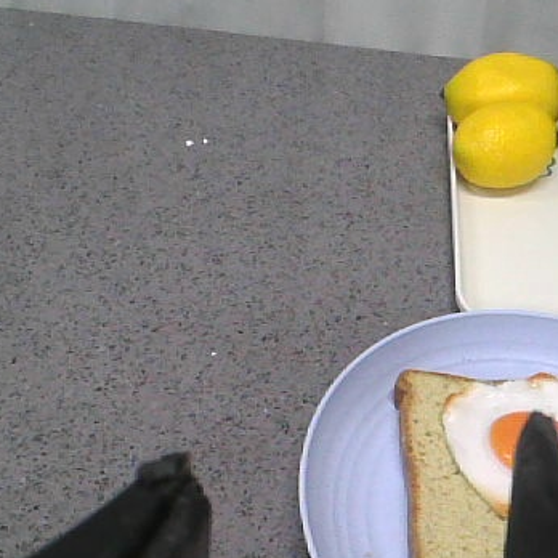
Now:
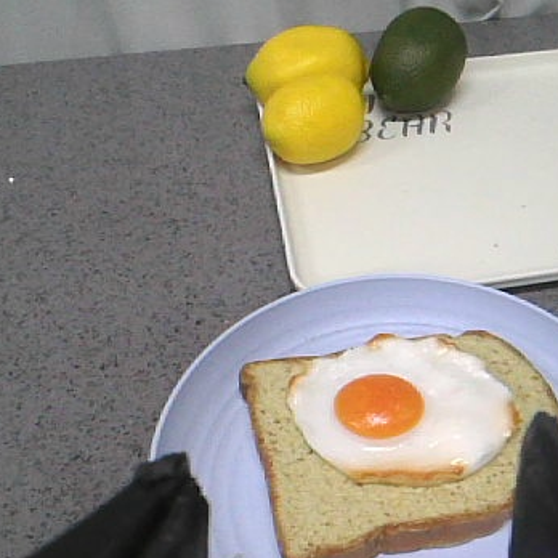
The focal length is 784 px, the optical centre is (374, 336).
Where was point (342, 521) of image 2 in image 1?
[479, 550]
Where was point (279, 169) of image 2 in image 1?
[459, 186]
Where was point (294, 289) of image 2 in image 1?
[458, 308]
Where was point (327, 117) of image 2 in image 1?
[521, 147]
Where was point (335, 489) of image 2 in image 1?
[477, 516]
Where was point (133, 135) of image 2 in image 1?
[323, 123]
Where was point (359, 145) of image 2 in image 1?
[540, 179]
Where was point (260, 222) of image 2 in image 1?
[431, 233]
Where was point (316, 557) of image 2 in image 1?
out of view
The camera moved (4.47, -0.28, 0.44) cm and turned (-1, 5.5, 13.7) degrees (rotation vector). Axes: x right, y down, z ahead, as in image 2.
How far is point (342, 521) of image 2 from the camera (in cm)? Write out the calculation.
Same point in image 1: (479, 550)
Lens distortion: small
Corrected for the turn = (479, 550) rotated by (1, -5.5, -13.7) degrees = (449, 512)
Parallax in x = 449 − 342 = 107 px
Pixels from centre = 449 − 374 = 75 px
Depth = (focal length × move right − pixels from centre × move ahead) / parallax = (784 × 4.47 − 75 × 0.44) / 107 = (3504.48 − 33) / 107 = 3471.48 / 107 = 32.4 cm
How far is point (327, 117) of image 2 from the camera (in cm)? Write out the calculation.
Same point in image 1: (521, 147)
Lens distortion: small
Corrected for the turn = (521, 147) rotated by (1, -5.5, -13.7) degrees = (395, 114)
Parallax in x = 395 − 327 = 68 px
Pixels from centre = 395 − 374 = 21 px
Depth = (focal length × move right − pixels from centre × move ahead) / parallax = (784 × 4.47 − 21 × 0.44) / 68 = (3504.48 − 9.24) / 68 = 3495.24 / 68 = 51.4 cm
